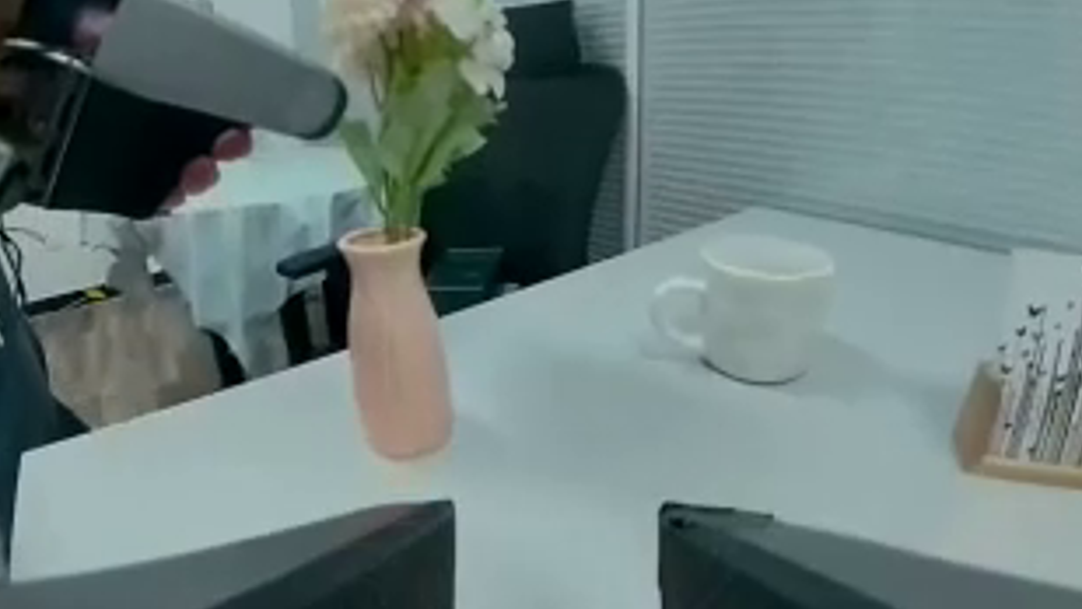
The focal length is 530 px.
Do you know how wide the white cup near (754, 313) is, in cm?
roughly 11.9 centimeters

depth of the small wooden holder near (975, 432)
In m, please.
I'd say 0.260 meters.

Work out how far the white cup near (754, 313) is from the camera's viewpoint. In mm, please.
The white cup near (754, 313) sits about 352 millimeters away.

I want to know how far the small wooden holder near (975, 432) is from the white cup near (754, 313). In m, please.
Straight line: 0.162 meters.

